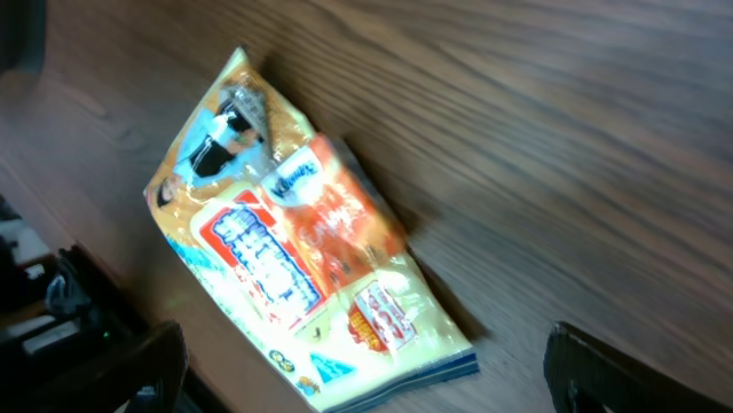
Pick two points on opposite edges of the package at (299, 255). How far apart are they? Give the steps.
Physical size ≈ 20.9 cm
Edges: (190, 119), (406, 389)
Size in the image = √((406 − 190)² + (389 − 119)²) = 346 px
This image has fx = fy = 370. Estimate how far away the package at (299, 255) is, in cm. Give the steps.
Depth = focal length × physical size / size in the image = 370 × 20.9 / 346 = 22.3 cm
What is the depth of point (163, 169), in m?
0.243
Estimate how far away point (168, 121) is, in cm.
31.7
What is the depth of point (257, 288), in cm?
23.0
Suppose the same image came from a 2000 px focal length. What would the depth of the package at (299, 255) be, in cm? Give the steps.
Depth = focal length × physical size / size in the image = 2000 × 20.9 / 346 = 120.8 cm
